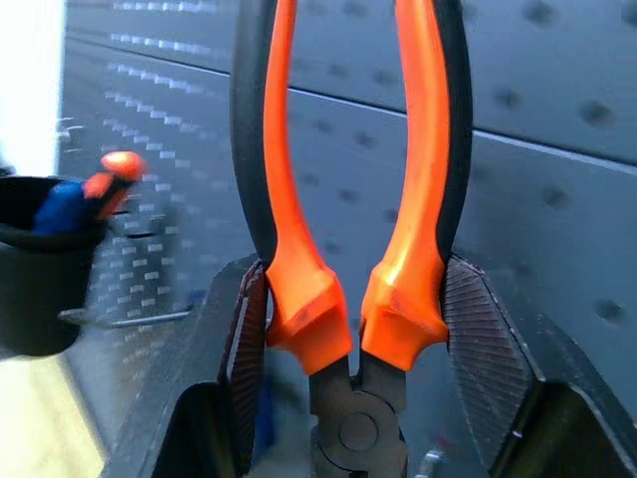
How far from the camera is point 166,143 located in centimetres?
30.3

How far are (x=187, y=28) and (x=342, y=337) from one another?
0.868ft

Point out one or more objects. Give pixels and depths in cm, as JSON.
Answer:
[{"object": "pliers", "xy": [410, 221], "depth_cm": 8.5}]

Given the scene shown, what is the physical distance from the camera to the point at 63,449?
15.84 inches

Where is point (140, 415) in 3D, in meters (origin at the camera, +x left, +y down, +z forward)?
(0.026, 0.026, 0.057)

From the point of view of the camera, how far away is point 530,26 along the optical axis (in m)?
0.13

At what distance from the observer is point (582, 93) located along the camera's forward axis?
119 millimetres

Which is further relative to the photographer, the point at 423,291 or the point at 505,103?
the point at 505,103

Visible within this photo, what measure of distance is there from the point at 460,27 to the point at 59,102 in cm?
59.6

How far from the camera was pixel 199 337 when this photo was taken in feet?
0.22

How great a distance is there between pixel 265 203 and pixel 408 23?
1.82 inches

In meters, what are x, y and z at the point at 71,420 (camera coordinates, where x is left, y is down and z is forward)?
(0.274, 0.206, 0.435)

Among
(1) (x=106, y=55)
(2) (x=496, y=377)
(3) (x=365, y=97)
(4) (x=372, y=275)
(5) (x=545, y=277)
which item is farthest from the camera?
(1) (x=106, y=55)

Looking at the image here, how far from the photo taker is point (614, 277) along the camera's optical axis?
11.8 cm

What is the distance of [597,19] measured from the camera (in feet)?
0.38

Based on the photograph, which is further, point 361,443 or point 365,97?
point 365,97

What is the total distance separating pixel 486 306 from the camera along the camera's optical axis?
0.07 metres

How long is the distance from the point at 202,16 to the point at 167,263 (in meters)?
0.18
